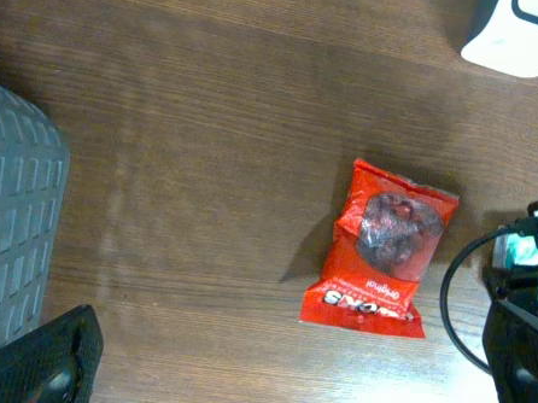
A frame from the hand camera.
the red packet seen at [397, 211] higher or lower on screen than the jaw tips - higher
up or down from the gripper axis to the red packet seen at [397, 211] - down
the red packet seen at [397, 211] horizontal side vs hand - right
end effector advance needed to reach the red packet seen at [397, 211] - 25 centimetres
